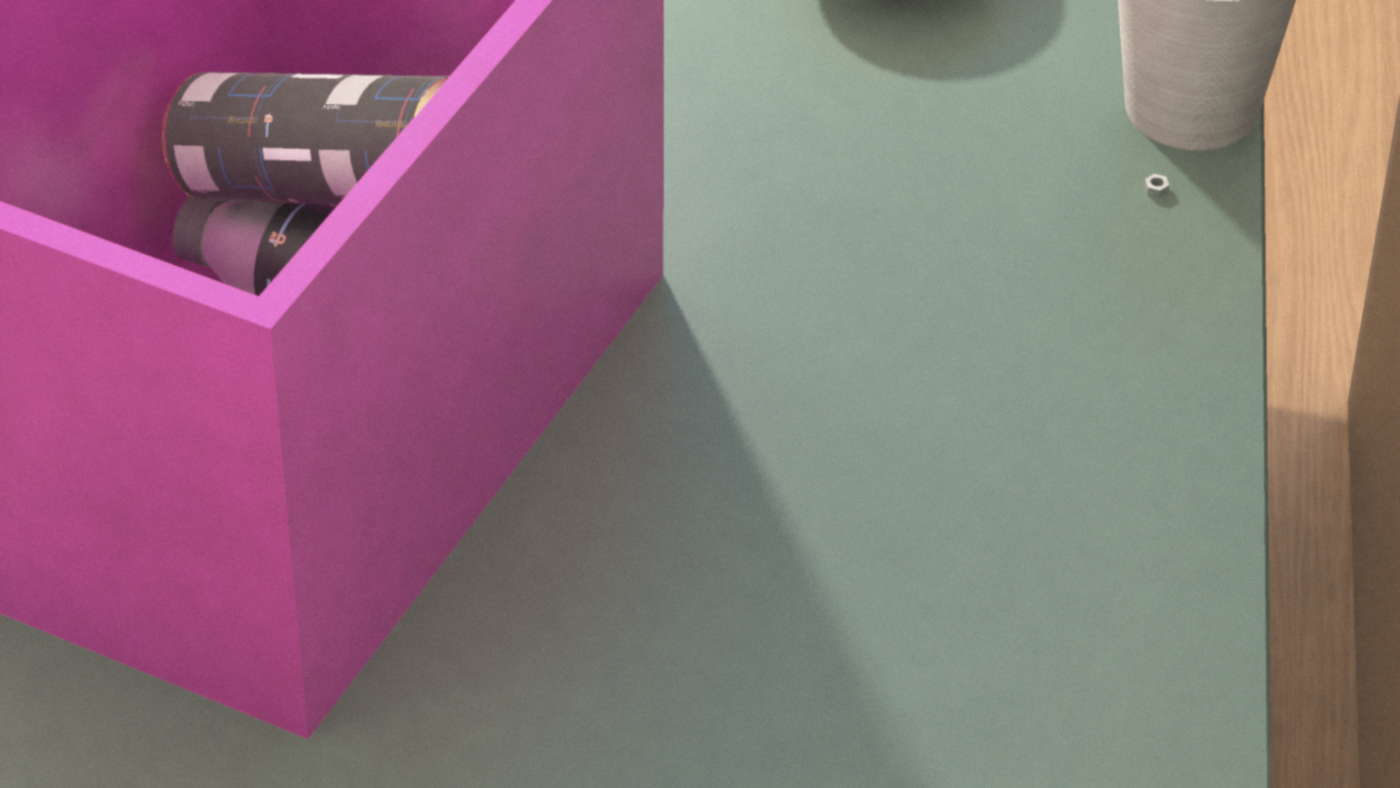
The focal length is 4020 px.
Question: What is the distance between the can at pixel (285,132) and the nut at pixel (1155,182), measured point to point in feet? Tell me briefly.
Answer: It comes to 1.3 feet.

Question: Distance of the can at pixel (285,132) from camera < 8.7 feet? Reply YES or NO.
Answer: YES

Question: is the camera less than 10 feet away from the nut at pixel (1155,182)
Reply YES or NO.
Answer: YES

